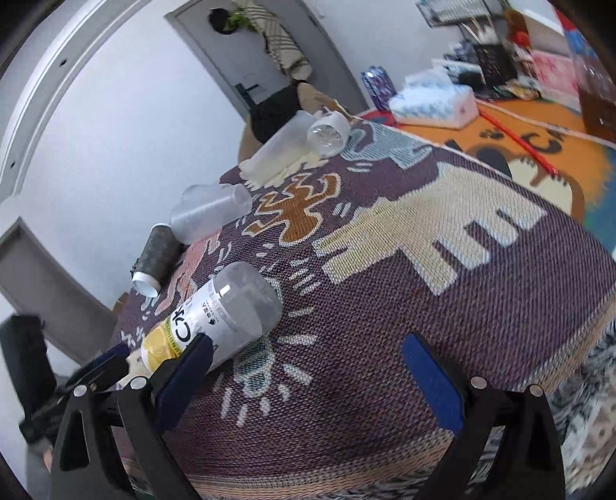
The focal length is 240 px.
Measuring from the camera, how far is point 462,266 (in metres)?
0.145

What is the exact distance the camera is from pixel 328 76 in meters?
1.479

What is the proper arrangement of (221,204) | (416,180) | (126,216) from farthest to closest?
(126,216) → (221,204) → (416,180)

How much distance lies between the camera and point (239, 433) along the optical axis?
0.137m

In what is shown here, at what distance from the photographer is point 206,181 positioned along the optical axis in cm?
177.2

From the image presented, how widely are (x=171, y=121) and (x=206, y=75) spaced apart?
438 mm

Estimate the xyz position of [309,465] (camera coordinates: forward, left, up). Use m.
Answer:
(0.101, -0.001, -0.130)

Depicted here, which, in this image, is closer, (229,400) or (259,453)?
(259,453)

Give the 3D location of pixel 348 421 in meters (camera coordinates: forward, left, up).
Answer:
(0.115, -0.025, -0.101)

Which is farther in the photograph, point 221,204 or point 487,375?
point 221,204

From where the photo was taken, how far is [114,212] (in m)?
1.657

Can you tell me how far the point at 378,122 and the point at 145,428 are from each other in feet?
1.890

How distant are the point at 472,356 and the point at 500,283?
54 millimetres

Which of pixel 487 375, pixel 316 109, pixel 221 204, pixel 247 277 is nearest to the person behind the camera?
pixel 487 375

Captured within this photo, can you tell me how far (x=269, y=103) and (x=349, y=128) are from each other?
756mm

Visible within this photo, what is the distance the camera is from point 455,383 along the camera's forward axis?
0.062 m

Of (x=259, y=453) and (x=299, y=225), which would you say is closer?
(x=259, y=453)

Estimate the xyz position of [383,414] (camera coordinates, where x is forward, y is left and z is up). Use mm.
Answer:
(108, -43, -93)

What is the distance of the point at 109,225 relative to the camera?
5.575 feet

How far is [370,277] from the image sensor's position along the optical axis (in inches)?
7.27

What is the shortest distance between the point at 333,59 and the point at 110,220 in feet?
7.752

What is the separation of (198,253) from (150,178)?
68.65 inches

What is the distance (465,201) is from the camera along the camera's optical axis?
0.592 ft
